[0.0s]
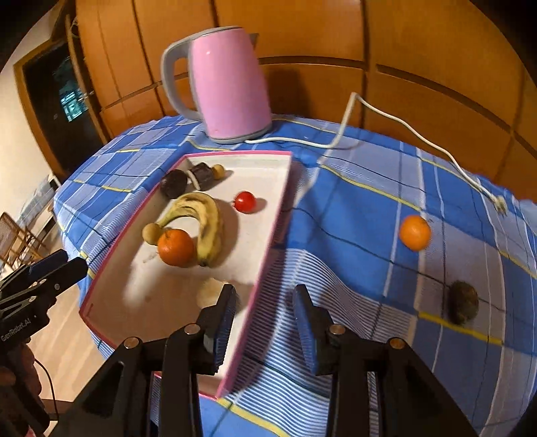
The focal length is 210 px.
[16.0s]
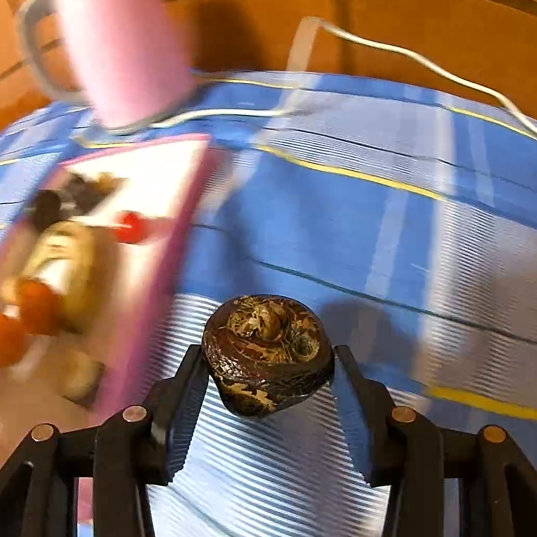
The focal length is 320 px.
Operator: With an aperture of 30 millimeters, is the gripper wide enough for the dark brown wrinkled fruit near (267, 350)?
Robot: no
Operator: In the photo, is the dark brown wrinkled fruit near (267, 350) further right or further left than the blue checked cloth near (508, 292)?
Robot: left
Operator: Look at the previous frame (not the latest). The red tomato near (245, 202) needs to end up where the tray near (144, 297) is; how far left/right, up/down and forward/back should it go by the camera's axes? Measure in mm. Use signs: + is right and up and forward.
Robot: [-108, -105, -45]
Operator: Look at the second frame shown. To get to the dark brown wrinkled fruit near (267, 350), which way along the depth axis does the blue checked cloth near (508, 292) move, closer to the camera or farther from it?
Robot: closer
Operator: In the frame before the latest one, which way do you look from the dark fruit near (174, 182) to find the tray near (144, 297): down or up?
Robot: down
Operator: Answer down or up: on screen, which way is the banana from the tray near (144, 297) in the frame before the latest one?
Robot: up
